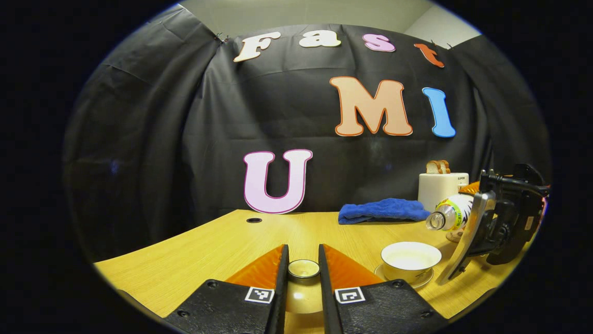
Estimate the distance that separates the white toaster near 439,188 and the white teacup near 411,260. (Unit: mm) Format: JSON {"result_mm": 479}
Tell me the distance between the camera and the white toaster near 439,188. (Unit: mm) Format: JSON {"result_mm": 425}
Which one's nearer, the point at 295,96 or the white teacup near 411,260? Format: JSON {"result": "white teacup near 411,260"}
